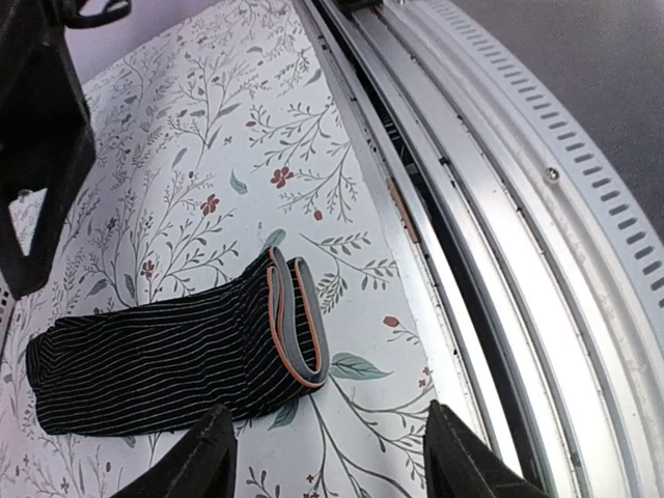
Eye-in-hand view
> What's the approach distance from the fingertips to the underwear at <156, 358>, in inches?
That'd be 3.7 inches.
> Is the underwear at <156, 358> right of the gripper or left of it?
Confirmed: left.
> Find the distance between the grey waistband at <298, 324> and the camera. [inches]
About 7.2 inches from the camera.
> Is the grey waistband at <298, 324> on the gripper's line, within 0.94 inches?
No.
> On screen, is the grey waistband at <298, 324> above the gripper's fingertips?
Yes.
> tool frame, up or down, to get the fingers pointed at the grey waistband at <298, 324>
Move down.
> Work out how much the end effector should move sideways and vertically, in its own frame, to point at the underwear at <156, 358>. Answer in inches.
Go 4.6 inches to the left and 2.8 inches down.
